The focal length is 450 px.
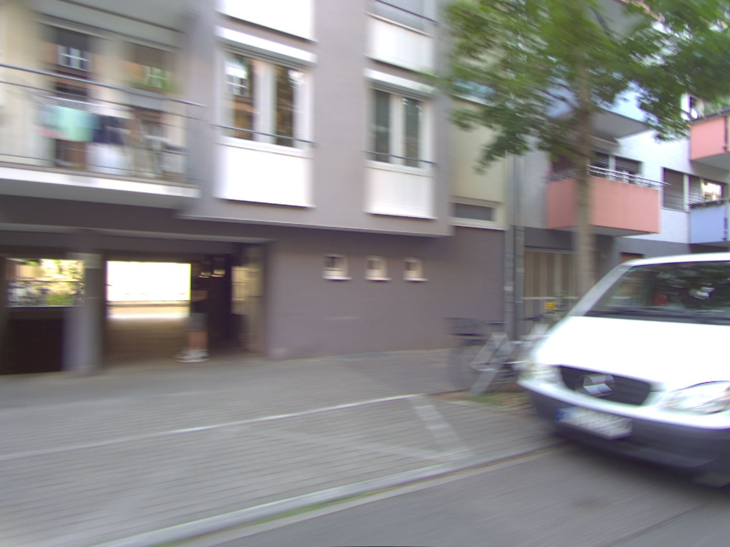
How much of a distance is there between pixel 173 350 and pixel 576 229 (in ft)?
24.4

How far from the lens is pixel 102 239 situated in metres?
10.7

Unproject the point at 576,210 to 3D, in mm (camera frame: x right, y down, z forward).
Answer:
(3101, -887, 6470)

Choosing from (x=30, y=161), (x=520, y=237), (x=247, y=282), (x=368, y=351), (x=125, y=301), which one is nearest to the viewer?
(x=30, y=161)

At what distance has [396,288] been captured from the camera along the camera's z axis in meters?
9.14

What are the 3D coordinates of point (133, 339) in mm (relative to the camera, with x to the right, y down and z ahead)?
(-5211, 1428, 10344)

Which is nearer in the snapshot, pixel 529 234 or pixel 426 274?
pixel 426 274

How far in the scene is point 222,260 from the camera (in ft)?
40.2

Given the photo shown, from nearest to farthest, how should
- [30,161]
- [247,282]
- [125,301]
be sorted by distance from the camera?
[30,161] → [247,282] → [125,301]

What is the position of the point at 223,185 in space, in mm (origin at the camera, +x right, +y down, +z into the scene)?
(-2226, -1329, 7206)

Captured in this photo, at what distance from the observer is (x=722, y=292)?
4625 mm

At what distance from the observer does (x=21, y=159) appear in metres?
6.33

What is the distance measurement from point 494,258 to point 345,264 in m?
3.91

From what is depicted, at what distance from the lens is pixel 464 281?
10083 mm

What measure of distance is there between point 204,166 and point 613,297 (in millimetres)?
5851

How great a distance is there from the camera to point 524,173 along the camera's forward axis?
36.2 feet

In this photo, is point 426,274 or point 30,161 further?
point 426,274

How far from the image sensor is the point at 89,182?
223 inches

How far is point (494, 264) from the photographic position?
1048cm

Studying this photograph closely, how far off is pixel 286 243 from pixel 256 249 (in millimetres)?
1044

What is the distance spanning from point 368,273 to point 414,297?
1120mm

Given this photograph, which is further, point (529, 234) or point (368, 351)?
point (529, 234)

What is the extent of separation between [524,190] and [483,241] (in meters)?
1.91
